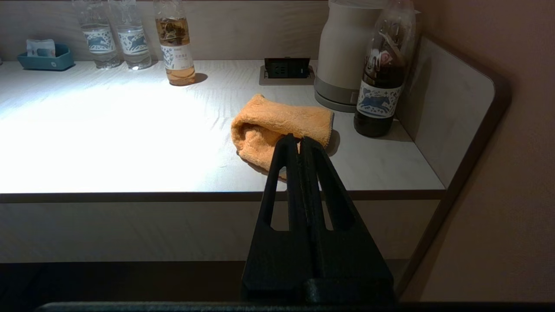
1. From the camera's view, is the claim 'the dark bottle located at [390, 52] is not left of the printed label located at [178, 60]' mistaken?
no
2. Should the camera swing right or left to bring the dark bottle located at [390, 52] toward the centre of the view?
right
